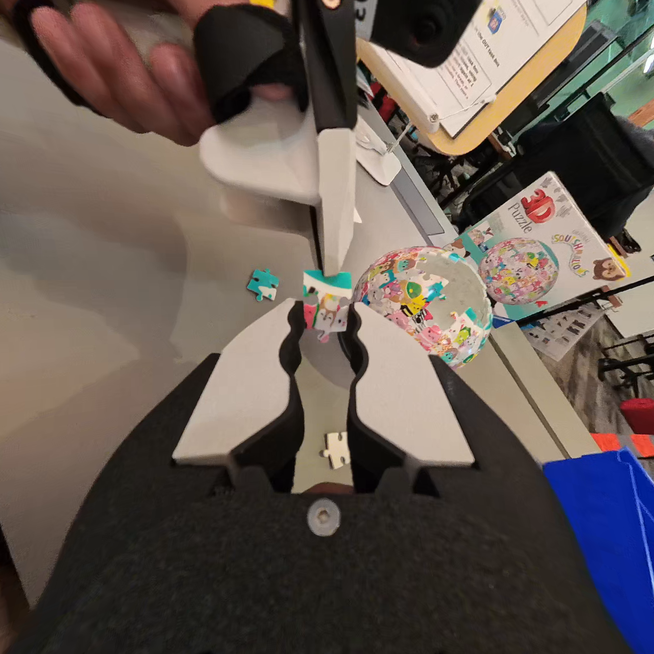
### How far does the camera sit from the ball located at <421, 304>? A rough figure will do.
21 cm.

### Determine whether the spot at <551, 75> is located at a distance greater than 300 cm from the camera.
No.

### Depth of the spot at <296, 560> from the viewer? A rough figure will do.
4 cm.

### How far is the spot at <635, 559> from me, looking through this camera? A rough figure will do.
26 cm.

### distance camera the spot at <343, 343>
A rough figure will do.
29 cm.

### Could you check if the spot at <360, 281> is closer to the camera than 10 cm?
No.

